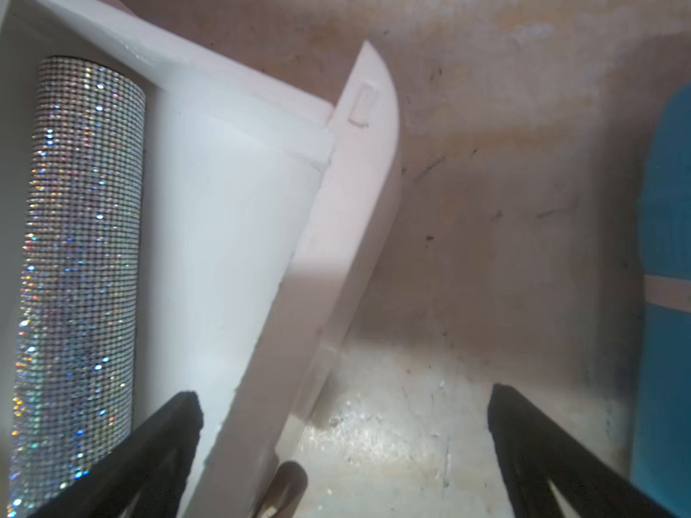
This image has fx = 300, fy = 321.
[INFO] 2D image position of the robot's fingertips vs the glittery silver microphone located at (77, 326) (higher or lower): lower
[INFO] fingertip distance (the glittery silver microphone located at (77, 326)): 0.120 m
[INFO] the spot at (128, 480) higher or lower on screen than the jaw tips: lower
